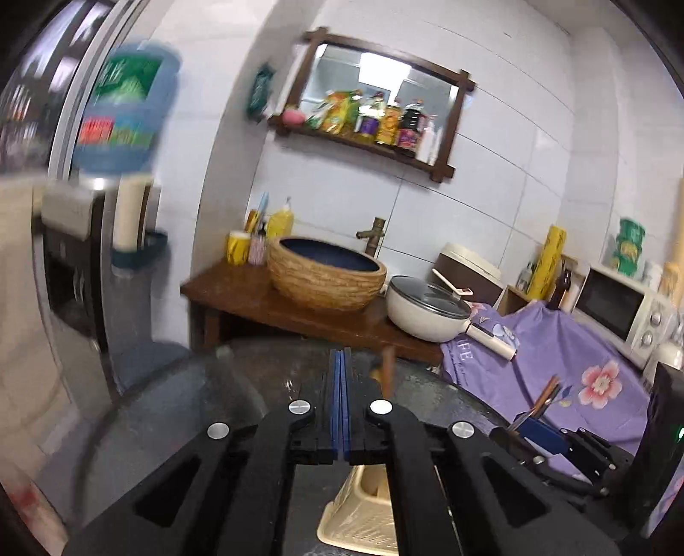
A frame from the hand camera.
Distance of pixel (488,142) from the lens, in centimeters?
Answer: 91.3 cm
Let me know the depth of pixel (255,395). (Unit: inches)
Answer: 15.7 in
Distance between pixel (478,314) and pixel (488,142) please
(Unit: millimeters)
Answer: 782 mm
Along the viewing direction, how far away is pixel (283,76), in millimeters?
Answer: 785 mm
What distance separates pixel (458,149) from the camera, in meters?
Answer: 0.936 m
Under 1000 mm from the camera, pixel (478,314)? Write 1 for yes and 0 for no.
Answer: 1
